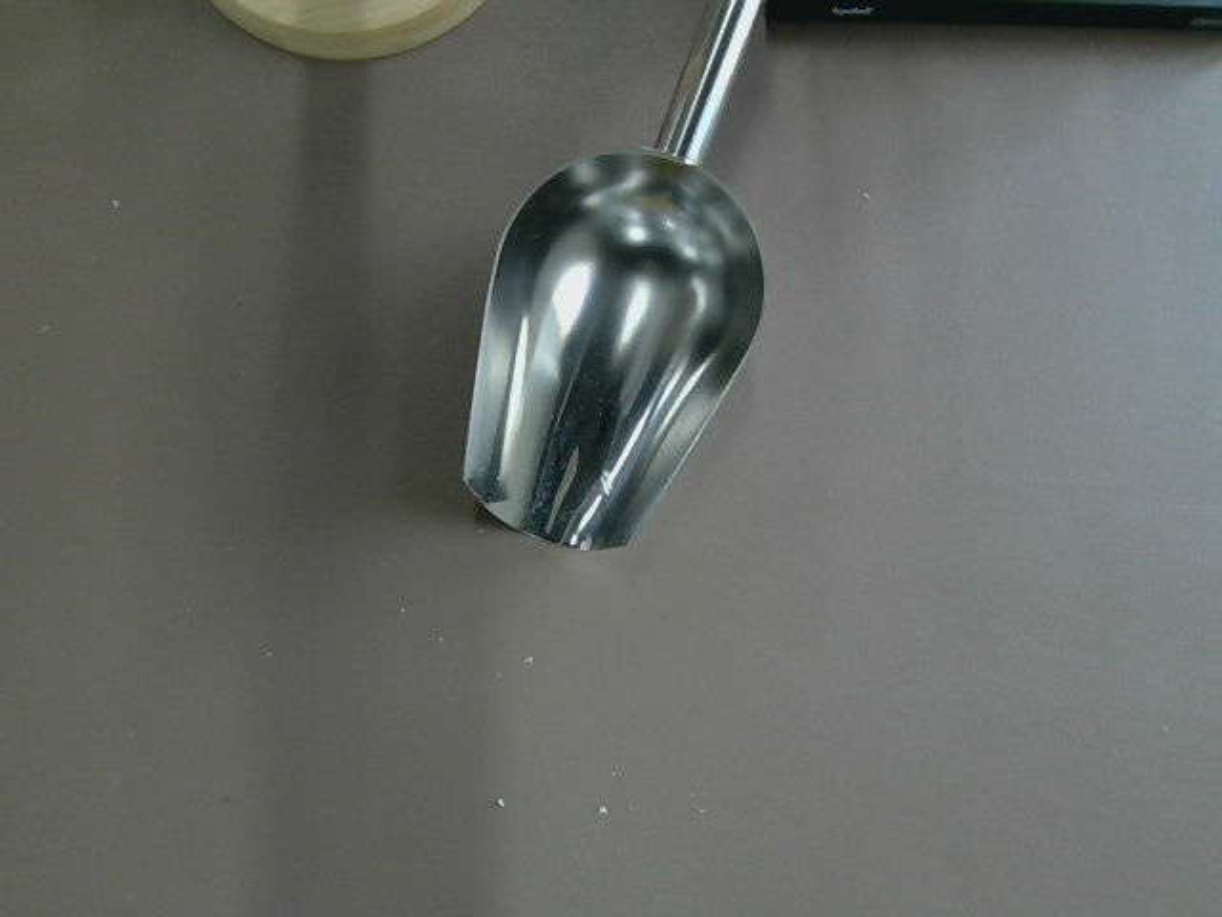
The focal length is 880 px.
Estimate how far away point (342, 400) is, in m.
0.350
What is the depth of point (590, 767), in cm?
34.2
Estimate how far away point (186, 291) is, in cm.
35.2
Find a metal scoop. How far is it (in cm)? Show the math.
Location: (611, 384)
Edges: (501, 241), (762, 293)
Size in the image = sqrt((762 - 501)^2 + (293 - 241)^2) = 266 px
True size: about 9.3 cm
Depth = focal length * true size / size in the image = 880 * 9.3 / 266 = 30.8 cm
